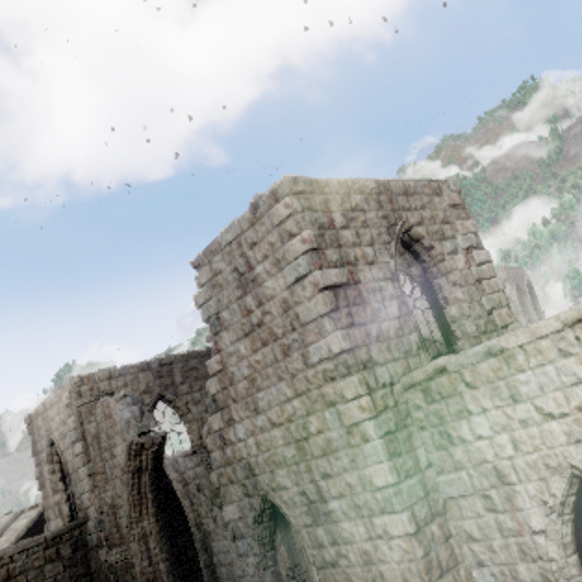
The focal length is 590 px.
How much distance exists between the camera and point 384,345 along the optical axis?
11829 mm

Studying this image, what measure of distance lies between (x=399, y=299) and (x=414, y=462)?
330 cm

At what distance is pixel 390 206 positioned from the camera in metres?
13.6

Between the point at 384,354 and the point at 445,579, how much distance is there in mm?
3996

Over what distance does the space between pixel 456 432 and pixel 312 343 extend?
10.6 ft

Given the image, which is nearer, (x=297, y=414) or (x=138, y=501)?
(x=297, y=414)

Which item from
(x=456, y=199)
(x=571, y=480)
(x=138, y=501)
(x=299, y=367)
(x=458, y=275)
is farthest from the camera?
(x=138, y=501)

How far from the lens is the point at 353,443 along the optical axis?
1137 cm

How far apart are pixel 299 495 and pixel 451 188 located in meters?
8.49

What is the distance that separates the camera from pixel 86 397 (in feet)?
71.1

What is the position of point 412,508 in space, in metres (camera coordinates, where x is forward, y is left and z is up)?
(10.73, -2.21, -3.83)

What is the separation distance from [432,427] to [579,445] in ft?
9.41

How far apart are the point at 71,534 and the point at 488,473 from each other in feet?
51.8

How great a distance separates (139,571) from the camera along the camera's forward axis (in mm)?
19029

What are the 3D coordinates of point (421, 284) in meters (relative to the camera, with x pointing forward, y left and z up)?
(16.49, -3.76, 0.19)

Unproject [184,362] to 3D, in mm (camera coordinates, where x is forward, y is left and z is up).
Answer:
(23998, 3955, -2683)

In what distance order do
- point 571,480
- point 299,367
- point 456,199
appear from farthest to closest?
point 456,199, point 299,367, point 571,480

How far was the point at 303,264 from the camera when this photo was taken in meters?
11.8

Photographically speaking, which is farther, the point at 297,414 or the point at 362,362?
the point at 297,414

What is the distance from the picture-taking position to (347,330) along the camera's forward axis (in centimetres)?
1142

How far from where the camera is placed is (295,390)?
41.1 ft

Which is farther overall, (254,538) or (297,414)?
(254,538)

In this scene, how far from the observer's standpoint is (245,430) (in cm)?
1415
